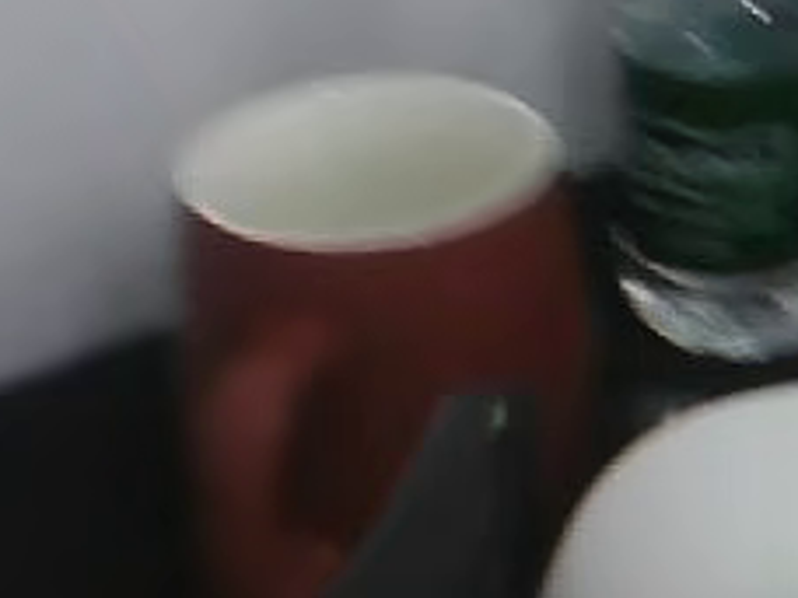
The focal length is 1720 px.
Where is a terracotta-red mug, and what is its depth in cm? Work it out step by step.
Pixel: (383, 257)
Endpoints: (191, 375), (591, 325)
Apparent size = √((591 - 191)² + (375 - 325)²) = 403 px
Physical size ≈ 7.7 cm
Distance = focal length · physical size / apparent size = 1720 · 7.7 / 403 = 32.9 cm
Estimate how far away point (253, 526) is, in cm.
28.7
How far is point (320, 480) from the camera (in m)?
0.311
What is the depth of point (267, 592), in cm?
29.6
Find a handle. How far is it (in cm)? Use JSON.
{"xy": [274, 568], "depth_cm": 30.2}
